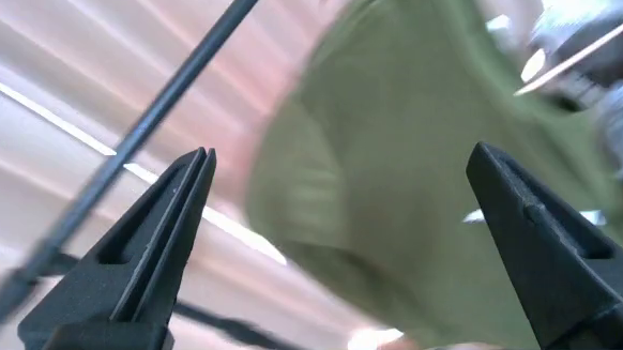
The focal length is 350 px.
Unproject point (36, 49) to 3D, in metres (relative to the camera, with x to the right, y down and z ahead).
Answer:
(-0.440, -0.201, 0.553)

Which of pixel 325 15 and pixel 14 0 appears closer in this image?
pixel 14 0

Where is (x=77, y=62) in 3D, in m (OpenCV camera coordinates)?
(-0.398, -0.192, 0.588)

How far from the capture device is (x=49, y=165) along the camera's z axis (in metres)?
0.599

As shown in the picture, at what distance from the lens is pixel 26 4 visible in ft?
1.755

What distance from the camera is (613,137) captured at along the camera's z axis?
27.02 inches

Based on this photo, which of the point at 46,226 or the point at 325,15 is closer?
the point at 46,226

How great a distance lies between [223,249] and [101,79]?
43.1cm

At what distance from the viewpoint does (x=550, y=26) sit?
0.979 meters

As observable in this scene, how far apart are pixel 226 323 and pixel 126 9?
56.1 cm

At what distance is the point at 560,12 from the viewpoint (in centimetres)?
98.6

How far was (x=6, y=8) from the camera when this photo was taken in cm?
52.4

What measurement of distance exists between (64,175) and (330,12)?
2.172 ft

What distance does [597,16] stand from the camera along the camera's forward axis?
999 mm

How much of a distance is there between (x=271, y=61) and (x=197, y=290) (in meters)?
0.559

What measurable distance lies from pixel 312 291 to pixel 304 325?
12.8cm

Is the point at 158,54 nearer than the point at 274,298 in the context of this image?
Yes

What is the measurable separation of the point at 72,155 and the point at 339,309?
0.849 metres

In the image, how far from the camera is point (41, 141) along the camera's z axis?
57.8 centimetres

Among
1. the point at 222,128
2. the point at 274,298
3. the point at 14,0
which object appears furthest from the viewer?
the point at 274,298

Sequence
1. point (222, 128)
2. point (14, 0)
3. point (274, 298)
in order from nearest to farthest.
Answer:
point (14, 0)
point (222, 128)
point (274, 298)

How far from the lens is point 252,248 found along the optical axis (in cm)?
84.5

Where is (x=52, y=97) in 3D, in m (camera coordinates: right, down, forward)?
(-0.428, -0.128, 0.573)
